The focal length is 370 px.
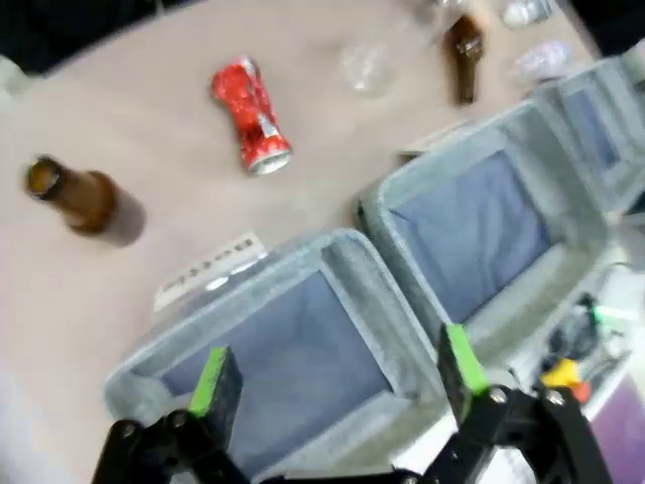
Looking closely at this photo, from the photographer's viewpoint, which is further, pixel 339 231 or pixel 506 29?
pixel 506 29

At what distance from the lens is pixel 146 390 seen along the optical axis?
0.321 metres

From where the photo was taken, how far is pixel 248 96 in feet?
1.151

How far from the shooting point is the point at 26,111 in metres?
0.322

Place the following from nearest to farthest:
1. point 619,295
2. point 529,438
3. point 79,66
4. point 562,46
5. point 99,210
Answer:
point 529,438
point 99,210
point 79,66
point 562,46
point 619,295

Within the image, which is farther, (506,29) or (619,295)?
(619,295)

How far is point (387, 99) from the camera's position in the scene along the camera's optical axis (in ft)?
1.426

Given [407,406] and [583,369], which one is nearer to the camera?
[407,406]

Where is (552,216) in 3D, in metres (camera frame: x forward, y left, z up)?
(0.457, -0.333, 0.045)

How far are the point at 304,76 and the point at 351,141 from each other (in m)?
0.101

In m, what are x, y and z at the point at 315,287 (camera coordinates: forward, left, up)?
(0.386, 0.007, -0.043)

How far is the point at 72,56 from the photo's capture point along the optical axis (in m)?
0.342

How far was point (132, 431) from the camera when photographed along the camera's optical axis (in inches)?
3.40

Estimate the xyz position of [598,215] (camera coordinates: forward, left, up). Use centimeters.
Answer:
(38.4, -36.3, 4.2)

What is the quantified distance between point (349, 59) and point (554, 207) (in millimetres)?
351

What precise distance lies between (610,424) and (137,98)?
3.580 feet

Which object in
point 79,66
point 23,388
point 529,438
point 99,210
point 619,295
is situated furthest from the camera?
point 619,295

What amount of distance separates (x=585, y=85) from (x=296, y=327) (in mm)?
704

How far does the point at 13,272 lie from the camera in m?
0.308

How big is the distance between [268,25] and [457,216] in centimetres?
34.3

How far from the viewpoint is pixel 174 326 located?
0.922 feet

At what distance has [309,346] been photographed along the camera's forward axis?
0.380m

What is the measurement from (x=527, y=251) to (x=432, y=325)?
9.24 inches
